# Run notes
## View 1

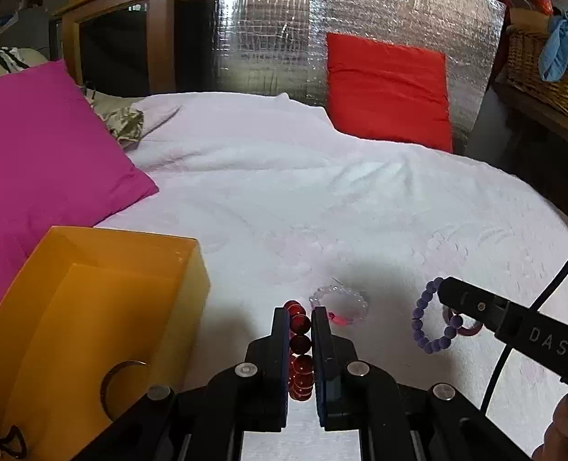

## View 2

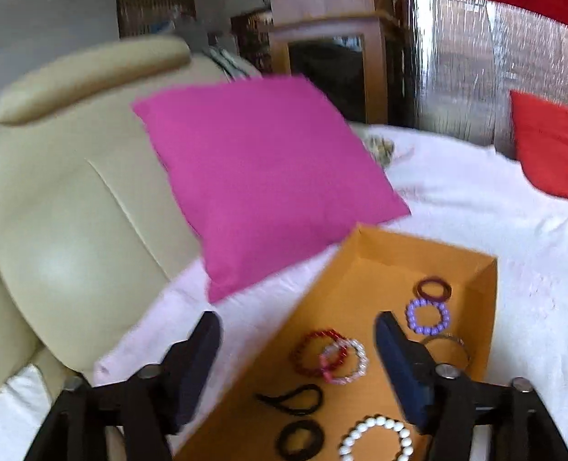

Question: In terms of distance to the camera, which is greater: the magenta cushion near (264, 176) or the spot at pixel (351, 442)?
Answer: The magenta cushion near (264, 176).

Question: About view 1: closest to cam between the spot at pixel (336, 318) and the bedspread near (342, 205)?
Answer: The spot at pixel (336, 318).

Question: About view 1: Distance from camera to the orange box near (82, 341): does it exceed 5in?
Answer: Yes.

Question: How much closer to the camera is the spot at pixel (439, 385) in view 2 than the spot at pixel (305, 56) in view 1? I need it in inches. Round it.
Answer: 29in.

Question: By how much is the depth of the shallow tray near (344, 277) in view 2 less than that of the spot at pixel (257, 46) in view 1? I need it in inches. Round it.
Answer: 16in.

